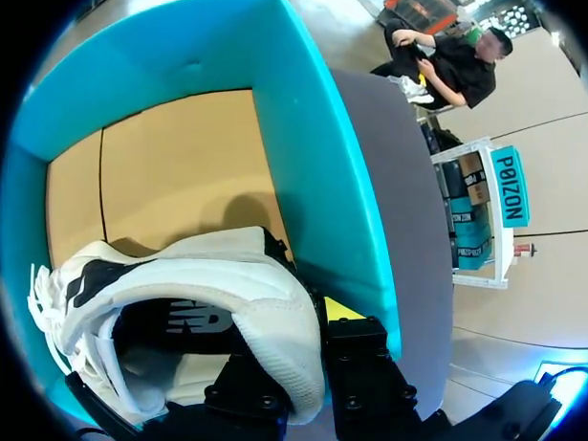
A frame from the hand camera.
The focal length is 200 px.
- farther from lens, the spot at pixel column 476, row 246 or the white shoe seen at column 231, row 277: spot at pixel column 476, row 246
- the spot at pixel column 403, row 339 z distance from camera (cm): 26.1
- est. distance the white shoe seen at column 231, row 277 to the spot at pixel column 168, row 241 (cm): 14.6
